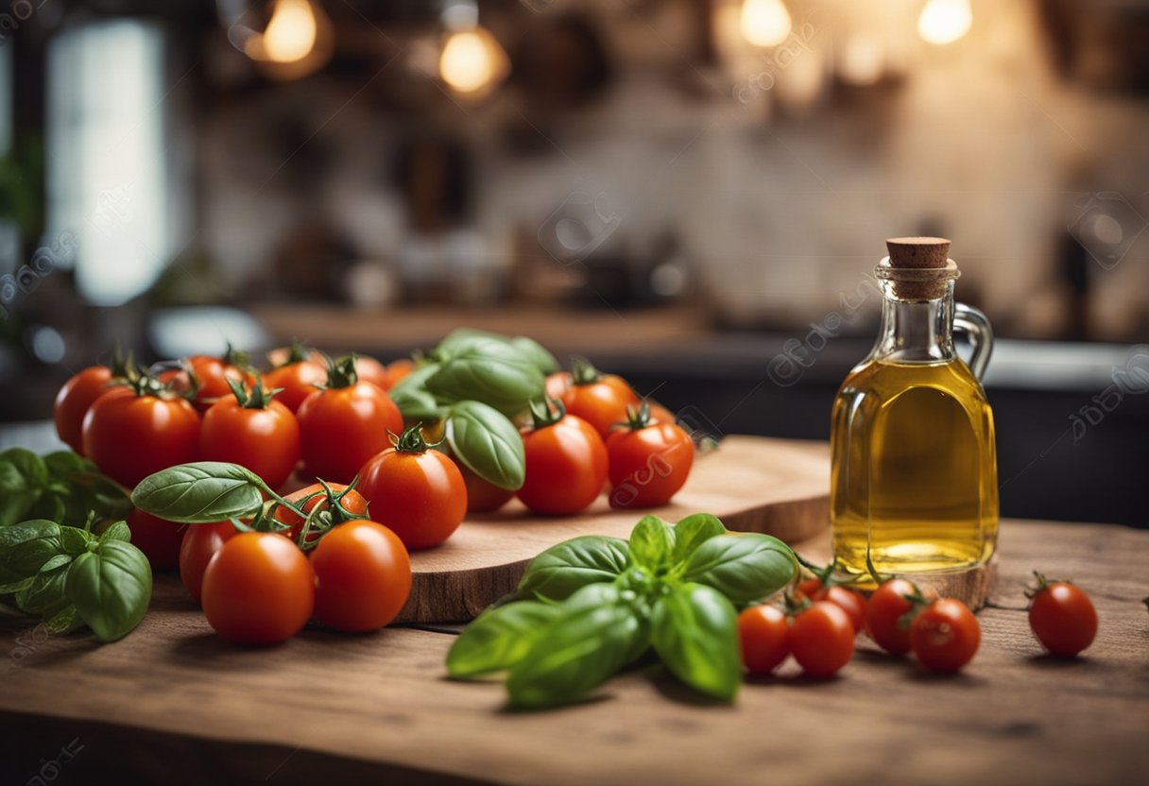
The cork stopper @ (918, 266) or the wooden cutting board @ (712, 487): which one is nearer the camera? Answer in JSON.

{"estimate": "cork stopper"}

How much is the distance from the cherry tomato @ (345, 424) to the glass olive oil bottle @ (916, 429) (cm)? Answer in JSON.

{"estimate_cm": 25.0}

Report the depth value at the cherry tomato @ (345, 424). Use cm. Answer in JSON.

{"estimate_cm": 84.5}

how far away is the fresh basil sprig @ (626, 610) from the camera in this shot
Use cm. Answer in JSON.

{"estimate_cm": 69.6}

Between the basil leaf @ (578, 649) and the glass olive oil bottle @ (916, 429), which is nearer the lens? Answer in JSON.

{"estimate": "basil leaf"}

